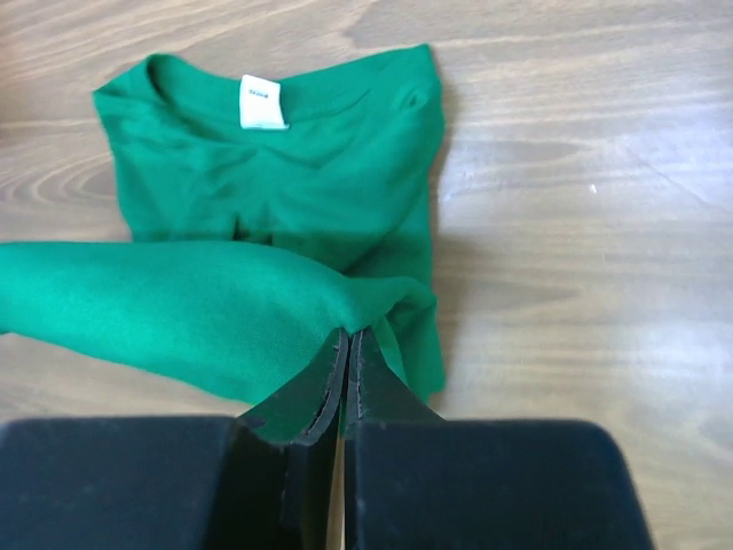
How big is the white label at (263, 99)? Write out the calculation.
Real size ≈ 2.8 cm
Edges: (263, 79), (263, 128)
Apparent size = 128 − 79 = 49 px
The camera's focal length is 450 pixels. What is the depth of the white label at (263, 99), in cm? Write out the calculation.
Distance from the camera = focal length × real size ÷ apparent size = 450 × 2.8 ÷ 49 = 25.7 cm
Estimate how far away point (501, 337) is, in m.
0.251
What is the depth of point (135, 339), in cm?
17.4
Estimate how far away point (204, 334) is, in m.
0.164
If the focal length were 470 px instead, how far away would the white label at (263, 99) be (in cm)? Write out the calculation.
Distance from the camera = focal length × real size ÷ apparent size = 470 × 2.8 ÷ 49 = 26.9 cm
